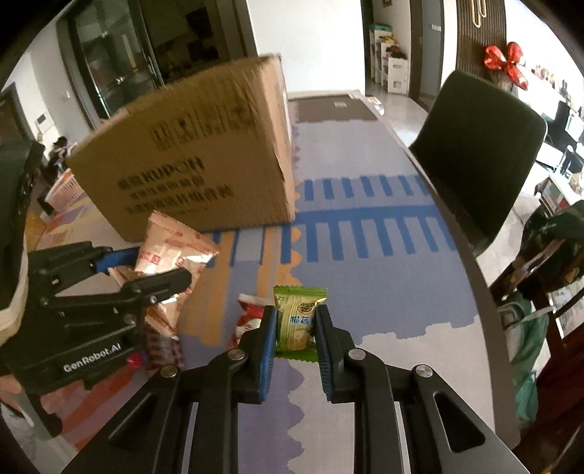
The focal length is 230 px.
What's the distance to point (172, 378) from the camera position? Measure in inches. Estimated at 2.3 in.
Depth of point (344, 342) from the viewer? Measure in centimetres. Depth: 8.5 cm.
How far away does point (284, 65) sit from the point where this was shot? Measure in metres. Depth: 0.947 m.
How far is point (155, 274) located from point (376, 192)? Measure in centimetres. 22.8 cm
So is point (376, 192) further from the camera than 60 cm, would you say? no
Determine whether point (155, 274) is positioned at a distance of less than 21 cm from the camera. yes
